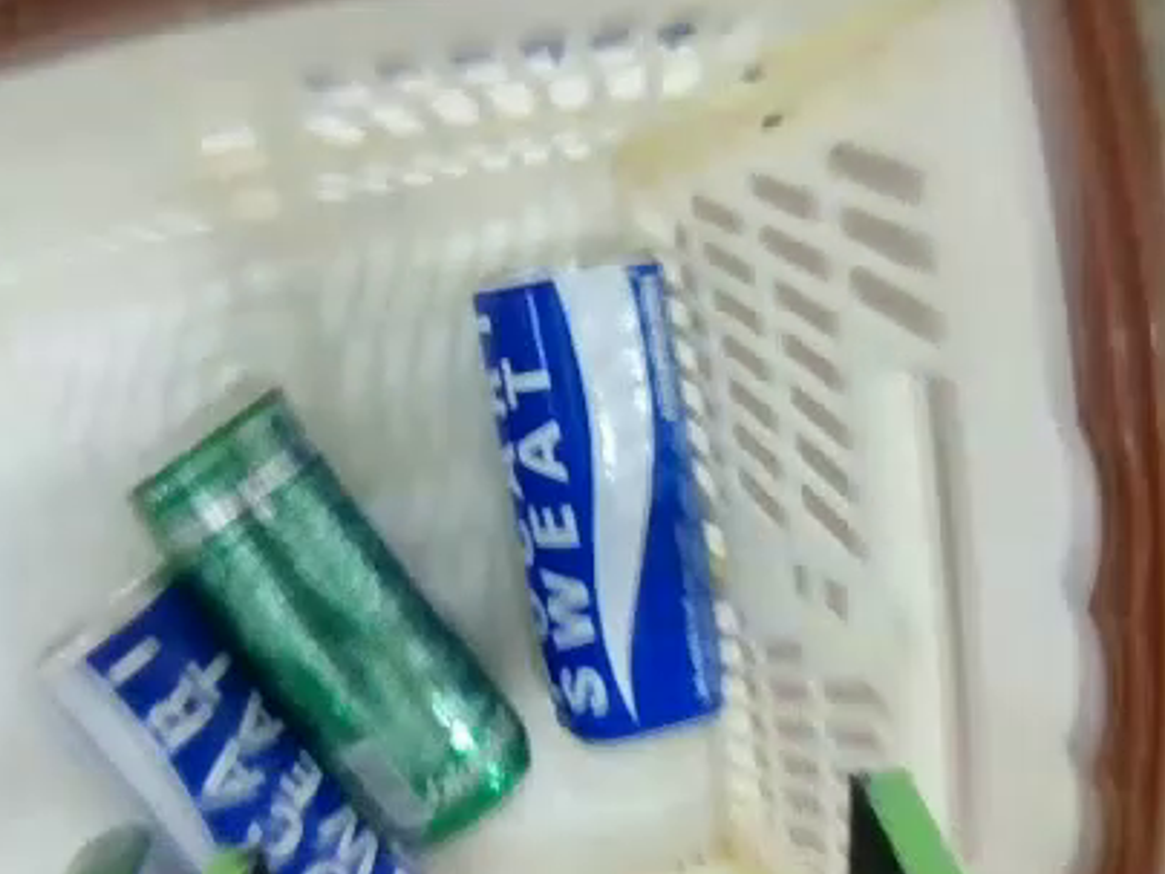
Would a robot be mistaken if it reported that the green can at column 344, row 627 appears left of the blue can at column 598, row 500 in the camera image? Answer: no
If a marble started at the basket at column 1123, row 356 and rolled straight toward the left edge of the photo, would it cross the photo's centre line? Answer: yes
Suppose the blue can at column 598, row 500 and the green can at column 344, row 627 switched positions. On which side of the green can at column 344, row 627 would the blue can at column 598, row 500 then be, left or right? Answer: left
